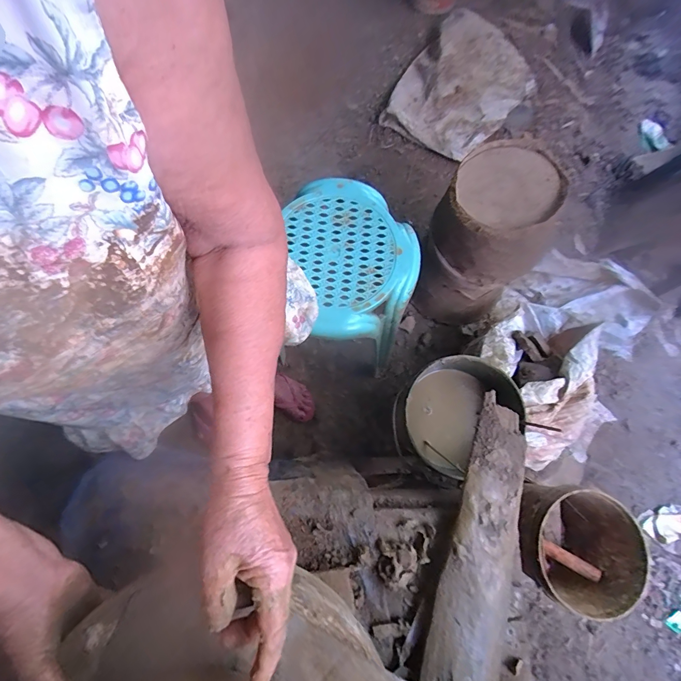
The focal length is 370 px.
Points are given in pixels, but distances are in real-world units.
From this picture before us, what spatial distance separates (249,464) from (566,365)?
0.79m

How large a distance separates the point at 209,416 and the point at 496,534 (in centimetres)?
77.2

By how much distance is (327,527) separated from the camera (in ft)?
1.63

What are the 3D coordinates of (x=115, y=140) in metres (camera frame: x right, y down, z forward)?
(-0.105, -0.094, 0.172)

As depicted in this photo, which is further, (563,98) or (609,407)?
(563,98)

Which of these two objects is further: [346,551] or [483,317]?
[483,317]

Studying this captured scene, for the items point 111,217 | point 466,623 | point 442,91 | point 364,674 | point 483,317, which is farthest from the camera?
point 442,91

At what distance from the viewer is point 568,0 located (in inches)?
65.46

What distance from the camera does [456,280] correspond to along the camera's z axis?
88.0 cm

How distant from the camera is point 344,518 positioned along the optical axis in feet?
1.64

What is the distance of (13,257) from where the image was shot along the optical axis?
0.19 m

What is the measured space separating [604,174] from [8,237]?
6.348 feet

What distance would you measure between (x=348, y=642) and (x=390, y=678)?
0.04 metres

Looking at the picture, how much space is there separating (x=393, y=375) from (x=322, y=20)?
4.962 feet

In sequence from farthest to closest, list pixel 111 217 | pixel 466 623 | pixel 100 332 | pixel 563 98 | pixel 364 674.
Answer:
pixel 563 98
pixel 466 623
pixel 364 674
pixel 100 332
pixel 111 217

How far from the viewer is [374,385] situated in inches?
43.90

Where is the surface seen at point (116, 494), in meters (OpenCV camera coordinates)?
(-0.325, 0.223, 0.532)

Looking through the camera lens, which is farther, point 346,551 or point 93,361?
point 346,551

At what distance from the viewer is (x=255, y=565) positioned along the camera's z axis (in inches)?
10.10

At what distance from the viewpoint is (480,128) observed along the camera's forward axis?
1.27m

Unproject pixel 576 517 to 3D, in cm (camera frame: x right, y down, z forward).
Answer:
(48.4, 36.2, 75.0)

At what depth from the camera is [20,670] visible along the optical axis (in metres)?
0.29

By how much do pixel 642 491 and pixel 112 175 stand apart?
149.3cm
